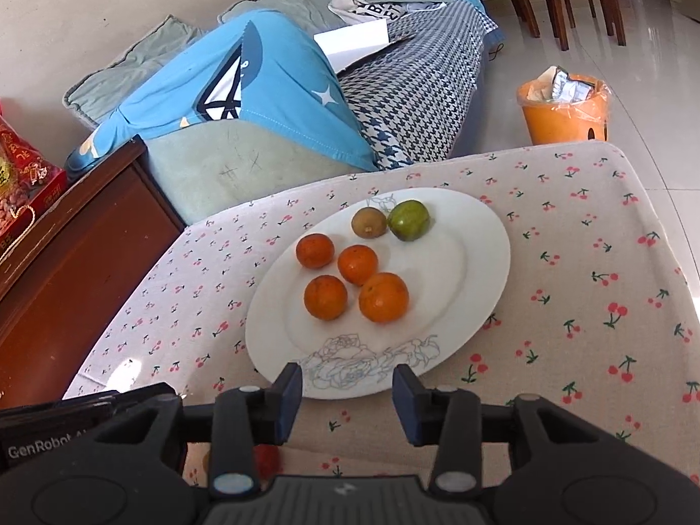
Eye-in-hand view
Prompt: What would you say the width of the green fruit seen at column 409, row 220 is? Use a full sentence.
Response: The span of the green fruit seen at column 409, row 220 from edge to edge is 3.2 centimeters.

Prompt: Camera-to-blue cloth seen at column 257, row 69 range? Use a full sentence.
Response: The camera's distance to the blue cloth seen at column 257, row 69 comes out to 34.7 centimeters.

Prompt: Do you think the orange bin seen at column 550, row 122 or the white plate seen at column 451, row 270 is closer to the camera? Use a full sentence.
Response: Out of the orange bin seen at column 550, row 122 and the white plate seen at column 451, row 270, closest to the camera is the white plate.

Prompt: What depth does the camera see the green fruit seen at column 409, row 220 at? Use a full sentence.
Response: Looking through the camera, the green fruit seen at column 409, row 220 is about 28.3 centimeters away.

